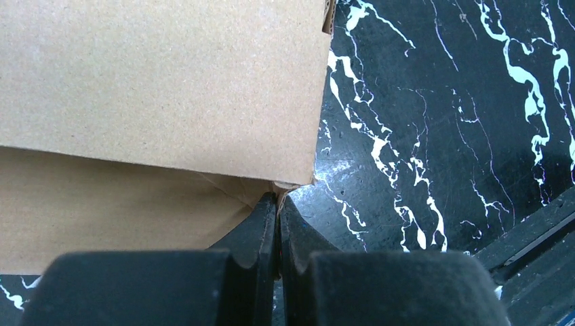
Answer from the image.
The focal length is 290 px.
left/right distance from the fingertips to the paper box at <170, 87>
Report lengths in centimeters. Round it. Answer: left 4 centimeters
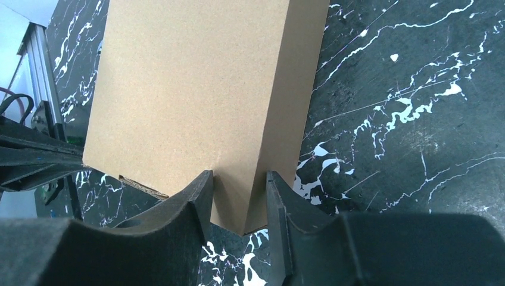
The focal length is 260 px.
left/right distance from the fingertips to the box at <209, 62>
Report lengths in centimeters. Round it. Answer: left 2 centimeters
